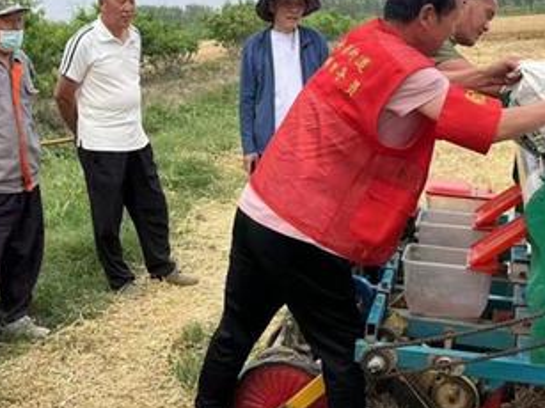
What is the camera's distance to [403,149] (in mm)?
2830

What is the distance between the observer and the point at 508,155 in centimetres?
1043

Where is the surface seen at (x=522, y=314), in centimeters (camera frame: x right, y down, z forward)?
(80, 36, 303)

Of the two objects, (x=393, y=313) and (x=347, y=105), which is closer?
(x=347, y=105)

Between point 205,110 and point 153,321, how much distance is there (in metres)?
9.74

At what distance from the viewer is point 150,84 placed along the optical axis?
19.6m

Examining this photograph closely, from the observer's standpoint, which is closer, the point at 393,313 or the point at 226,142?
the point at 393,313

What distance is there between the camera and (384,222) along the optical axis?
9.45 feet

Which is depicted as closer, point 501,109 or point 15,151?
point 501,109

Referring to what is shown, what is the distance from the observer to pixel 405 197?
113 inches

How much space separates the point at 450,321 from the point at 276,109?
2344 mm

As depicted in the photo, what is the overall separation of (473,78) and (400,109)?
90 cm

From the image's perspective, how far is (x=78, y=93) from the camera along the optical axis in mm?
5379

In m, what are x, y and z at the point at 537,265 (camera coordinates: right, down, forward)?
(0.80, 0.19, 2.86)

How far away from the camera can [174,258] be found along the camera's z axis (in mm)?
6431

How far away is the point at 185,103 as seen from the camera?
50.3ft

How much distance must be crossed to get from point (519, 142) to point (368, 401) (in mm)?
1095

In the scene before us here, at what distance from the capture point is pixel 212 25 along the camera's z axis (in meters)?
25.4

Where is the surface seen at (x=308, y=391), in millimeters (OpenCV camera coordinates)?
(122, 651, 3245)

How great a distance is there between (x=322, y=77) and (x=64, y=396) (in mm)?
2072

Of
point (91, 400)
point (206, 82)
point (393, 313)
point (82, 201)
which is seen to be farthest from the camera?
point (206, 82)

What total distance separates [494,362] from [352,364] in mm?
440

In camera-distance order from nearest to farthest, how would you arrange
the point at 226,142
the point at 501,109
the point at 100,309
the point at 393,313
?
the point at 501,109 < the point at 393,313 < the point at 100,309 < the point at 226,142
